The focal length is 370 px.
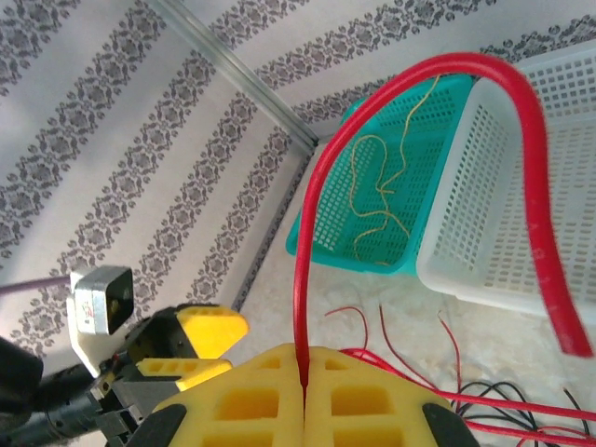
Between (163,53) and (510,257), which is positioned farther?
(163,53)

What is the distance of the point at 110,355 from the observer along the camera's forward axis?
28.9cm

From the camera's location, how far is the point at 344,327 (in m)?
0.627

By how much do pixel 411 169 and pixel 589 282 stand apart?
1.136 feet

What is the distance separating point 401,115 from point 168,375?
625 mm

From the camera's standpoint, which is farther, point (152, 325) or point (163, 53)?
point (163, 53)

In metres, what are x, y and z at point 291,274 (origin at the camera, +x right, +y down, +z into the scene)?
(-0.016, 0.100, 0.788)

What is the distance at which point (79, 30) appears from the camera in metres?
0.667

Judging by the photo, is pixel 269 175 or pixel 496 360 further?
pixel 269 175

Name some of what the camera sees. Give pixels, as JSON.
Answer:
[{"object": "thin red wire", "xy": [299, 279]}]

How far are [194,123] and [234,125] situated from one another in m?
0.104

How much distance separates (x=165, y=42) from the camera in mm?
767

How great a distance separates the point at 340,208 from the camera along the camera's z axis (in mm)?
727

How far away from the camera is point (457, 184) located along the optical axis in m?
0.501

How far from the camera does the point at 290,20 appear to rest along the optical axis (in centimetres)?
68.7

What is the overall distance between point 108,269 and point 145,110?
571 millimetres

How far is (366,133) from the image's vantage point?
0.761 m

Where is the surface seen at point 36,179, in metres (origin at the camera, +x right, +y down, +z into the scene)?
(-0.464, -0.085, 0.643)
